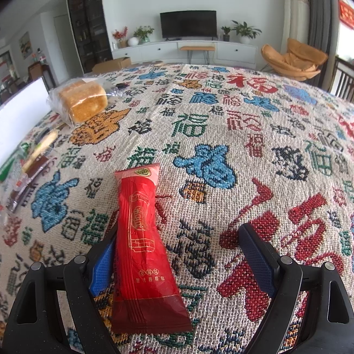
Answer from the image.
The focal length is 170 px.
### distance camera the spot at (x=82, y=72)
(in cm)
about 264.1 centimeters

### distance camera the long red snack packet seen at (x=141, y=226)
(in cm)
about 9.5 centimeters

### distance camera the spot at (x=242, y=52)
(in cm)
about 188.1 centimeters

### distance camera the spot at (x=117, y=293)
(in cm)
about 6.6 centimeters

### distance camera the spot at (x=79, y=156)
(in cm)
about 19.2 centimeters

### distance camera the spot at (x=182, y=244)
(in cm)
about 11.6 centimeters

